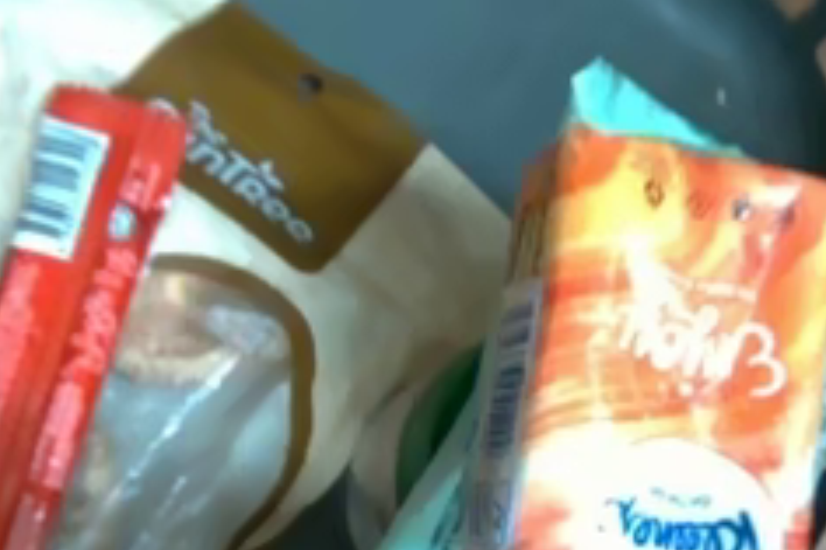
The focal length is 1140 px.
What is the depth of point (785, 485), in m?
0.19
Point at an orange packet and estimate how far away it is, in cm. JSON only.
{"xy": [645, 467], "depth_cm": 18.2}
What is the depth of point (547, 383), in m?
0.18
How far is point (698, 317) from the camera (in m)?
0.19
